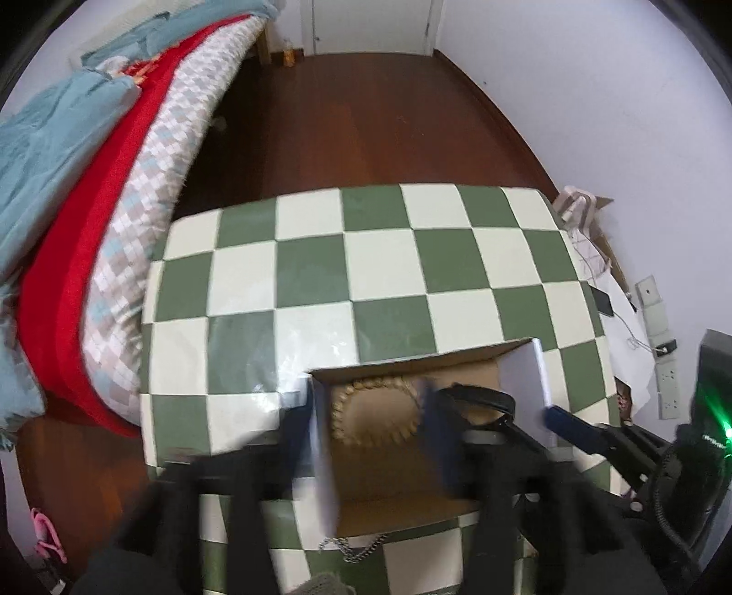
Q1. From the camera, how far is the watch strap at x=481, y=401?
1. 7.8 in
2. 13.0 in
3. 21.8 in
A1. 1. 7.8 in

Q2. From the camera, how far is the dark wooden floor at x=366, y=115?
1. 41.5 in
2. 65.4 in
A2. 1. 41.5 in

Q3. From the camera, how far is the point at x=542, y=294?
1. 11.4 in
2. 3.4 in
3. 7.6 in
4. 5.1 in
A3. 1. 11.4 in

Q4. From the camera, how far is the point at x=219, y=297?
1. 10.4 in
2. 5.7 in
A4. 1. 10.4 in

Q5. From the camera, how far is the point at x=424, y=454?
1. 18.4 in
2. 8.9 in
A5. 2. 8.9 in

Q6. From the camera, how far is the point at x=168, y=110?
1. 14.6 in
2. 8.3 in
A6. 1. 14.6 in

